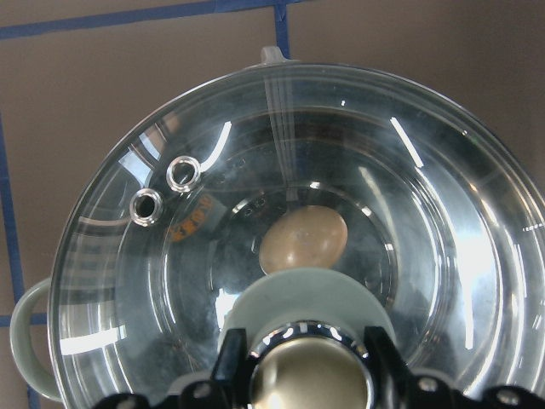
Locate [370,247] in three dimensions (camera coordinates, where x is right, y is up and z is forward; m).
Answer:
(0.062, -0.030, 0.263)

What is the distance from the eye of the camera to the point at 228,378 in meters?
0.12

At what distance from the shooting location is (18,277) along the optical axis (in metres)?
0.33

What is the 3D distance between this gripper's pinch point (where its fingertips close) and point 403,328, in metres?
0.12

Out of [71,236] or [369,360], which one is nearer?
[369,360]

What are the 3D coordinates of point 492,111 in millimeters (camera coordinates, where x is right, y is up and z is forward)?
(165, 70, 301)

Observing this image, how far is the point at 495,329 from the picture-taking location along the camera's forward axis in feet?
0.67

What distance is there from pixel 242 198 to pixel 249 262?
0.05m

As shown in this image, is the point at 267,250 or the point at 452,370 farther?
the point at 267,250

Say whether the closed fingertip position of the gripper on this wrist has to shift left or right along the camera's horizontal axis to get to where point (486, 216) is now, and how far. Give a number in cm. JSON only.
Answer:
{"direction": "right", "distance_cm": 9.3}

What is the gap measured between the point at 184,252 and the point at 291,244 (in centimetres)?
7.1

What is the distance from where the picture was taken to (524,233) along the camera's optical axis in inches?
7.24

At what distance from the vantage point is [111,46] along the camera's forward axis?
31.2 cm

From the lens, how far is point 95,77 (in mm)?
315

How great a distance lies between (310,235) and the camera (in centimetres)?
26.6

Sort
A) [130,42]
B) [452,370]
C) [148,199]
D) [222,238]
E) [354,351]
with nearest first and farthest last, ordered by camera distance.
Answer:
[354,351]
[148,199]
[452,370]
[222,238]
[130,42]

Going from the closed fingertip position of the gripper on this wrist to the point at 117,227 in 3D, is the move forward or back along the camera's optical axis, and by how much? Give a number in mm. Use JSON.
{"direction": "forward", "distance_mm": 38}

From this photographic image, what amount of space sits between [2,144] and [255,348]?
30.5 cm

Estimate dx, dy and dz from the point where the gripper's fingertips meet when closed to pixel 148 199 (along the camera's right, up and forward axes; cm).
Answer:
(-7.7, 6.1, 4.4)

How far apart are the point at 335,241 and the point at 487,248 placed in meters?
0.09

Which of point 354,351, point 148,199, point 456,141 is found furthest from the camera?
point 148,199

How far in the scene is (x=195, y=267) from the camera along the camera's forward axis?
0.26m

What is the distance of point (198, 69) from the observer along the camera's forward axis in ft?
1.02

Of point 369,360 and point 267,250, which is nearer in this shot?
point 369,360

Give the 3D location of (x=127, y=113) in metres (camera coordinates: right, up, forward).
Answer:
(-0.120, 0.071, 0.315)

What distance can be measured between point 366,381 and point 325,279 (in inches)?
1.55

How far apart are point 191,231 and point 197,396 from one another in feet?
0.49
